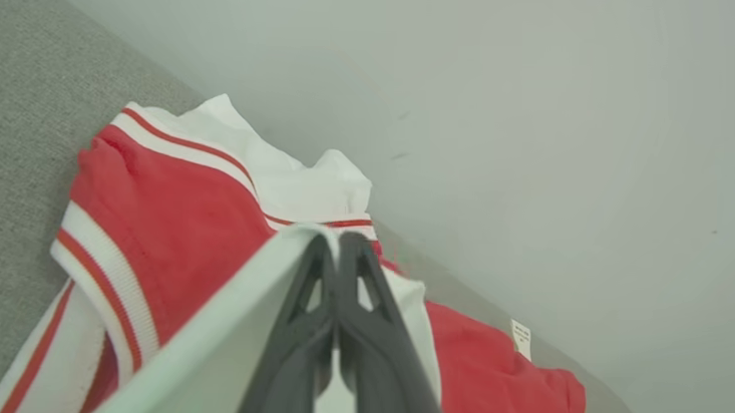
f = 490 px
Operator: Measure the straight-line distance from the pale wall located at (591,55) to the spot at pixel (108,345).
(A) 24.7 cm
(B) 84.4 cm
(C) 155.9 cm
(D) 45.7 cm
Robot: (D) 45.7 cm
Operator: How much more remote from the camera is the pale wall located at (591,55) than the spot at pixel (44,154)?
(A) 28.1 cm
(B) 13.9 cm
Robot: (A) 28.1 cm
Operator: What is the direct line distance between the spot at pixel (296,32) and the spot at pixel (44,154)?
(A) 27.8 cm
(B) 18.3 cm
Robot: (A) 27.8 cm
Operator: Please give distance of the spot at pixel (629,292) from the spot at pixel (51,220).
(A) 69.0 cm
(B) 17.4 cm
(C) 34.7 cm
Robot: (A) 69.0 cm
Operator: Given 9.3 cm, is the spot at pixel (108,345) nearer the camera than that?
(A) Yes
(B) No
Robot: (B) No
Operator: When you look at this picture and think about how far things are from the camera, which would you say is nearer, the spot at pixel (98,103) or the spot at pixel (625,136)?
(A) the spot at pixel (625,136)
(B) the spot at pixel (98,103)
Robot: (B) the spot at pixel (98,103)
Operator: What's the z-distance of the spot at pixel (51,220) from the camera?
(A) 6.7 cm
(B) 10.3 cm
(C) 24.5 cm
(D) 15.9 cm
Robot: (D) 15.9 cm
Operator: distance from camera to the spot at pixel (629,292)?
(A) 101.9 cm
(B) 43.0 cm
(C) 66.2 cm
(D) 27.9 cm
Robot: (C) 66.2 cm
